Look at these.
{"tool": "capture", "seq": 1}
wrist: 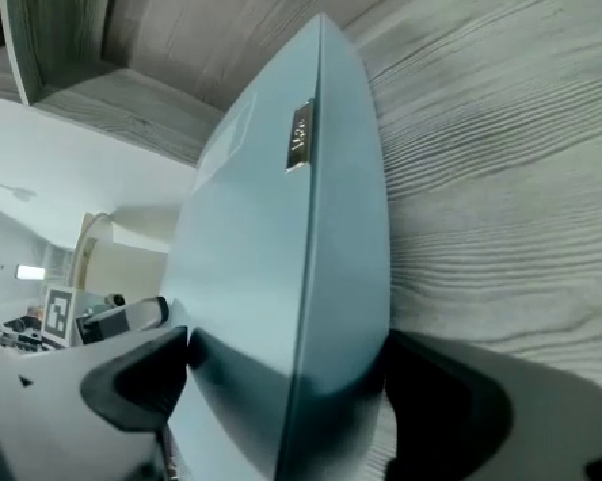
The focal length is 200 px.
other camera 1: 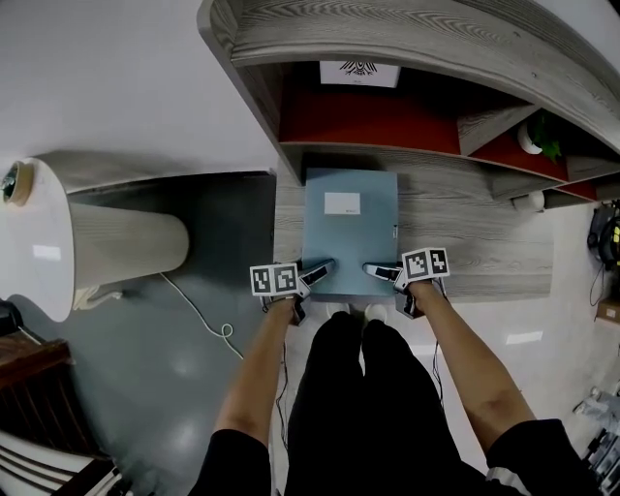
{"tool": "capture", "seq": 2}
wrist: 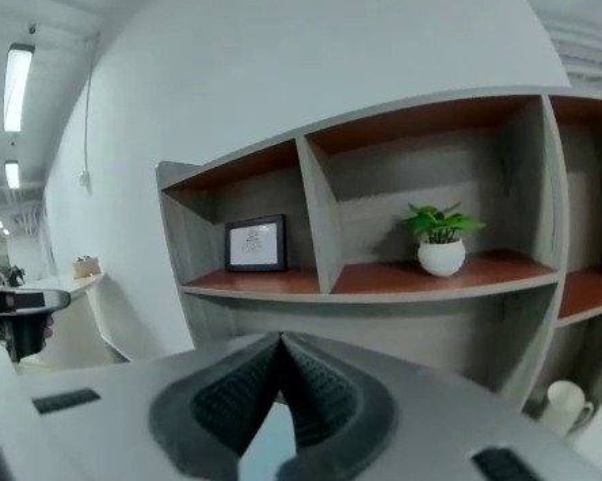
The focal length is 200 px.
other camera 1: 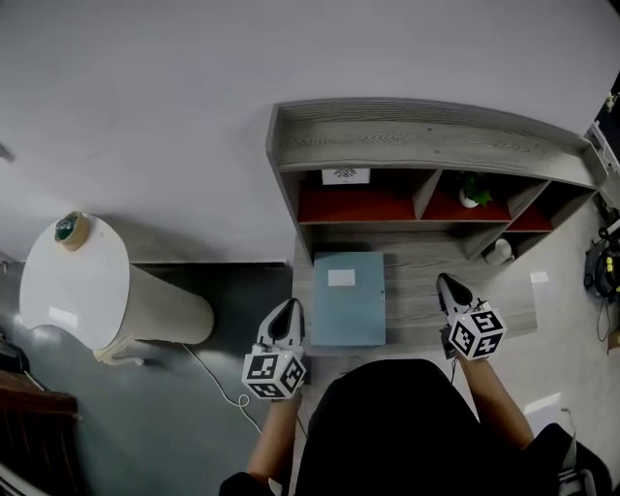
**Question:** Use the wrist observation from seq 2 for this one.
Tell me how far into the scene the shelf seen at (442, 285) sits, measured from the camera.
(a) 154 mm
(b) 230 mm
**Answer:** b

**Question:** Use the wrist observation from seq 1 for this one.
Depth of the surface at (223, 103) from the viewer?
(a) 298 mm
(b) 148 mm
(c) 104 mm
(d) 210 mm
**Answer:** a

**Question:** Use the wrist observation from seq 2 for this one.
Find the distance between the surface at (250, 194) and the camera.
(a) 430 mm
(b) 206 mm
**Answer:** a

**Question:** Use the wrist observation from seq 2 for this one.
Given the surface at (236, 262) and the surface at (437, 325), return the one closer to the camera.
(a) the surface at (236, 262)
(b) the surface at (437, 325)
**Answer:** b

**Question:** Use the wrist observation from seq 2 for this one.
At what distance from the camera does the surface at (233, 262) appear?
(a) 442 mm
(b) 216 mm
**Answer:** a

